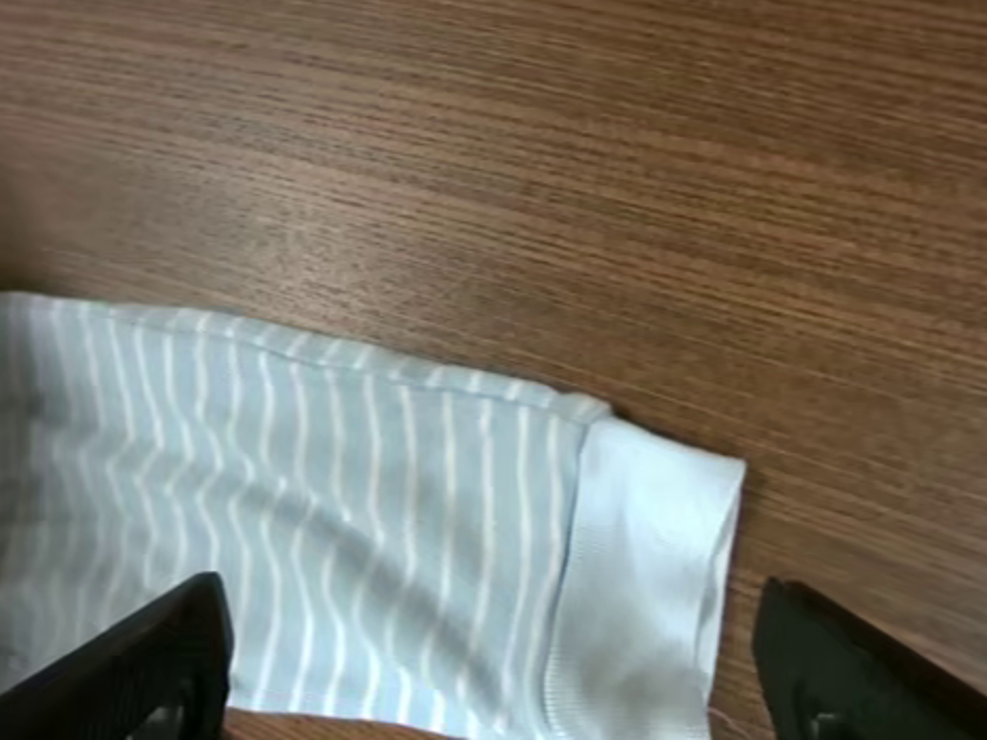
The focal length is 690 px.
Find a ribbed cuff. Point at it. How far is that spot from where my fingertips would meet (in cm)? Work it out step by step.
Where the fingertips would meet: pixel (506, 609), depth ≈ 9.5 cm
Ribbed cuff: pixel (656, 496), depth ≈ 15.5 cm
Forward = object depth - fingertip depth = 15.5 - 9.5 = 6.0 cm
Right of the fingertips ≈ 3.4 cm
Down from the fingertips ≈ -0.3 cm
Distance = sqrt(forward^2 + right^2 + down^2) = sqrt(6.0^2 + 3.4^2 + (-0.3)^2) = 6.9 cm
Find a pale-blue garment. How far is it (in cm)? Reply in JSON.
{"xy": [460, 538], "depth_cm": 16.9}
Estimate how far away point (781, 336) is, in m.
0.153
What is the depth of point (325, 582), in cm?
17.7
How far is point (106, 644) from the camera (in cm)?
7.0
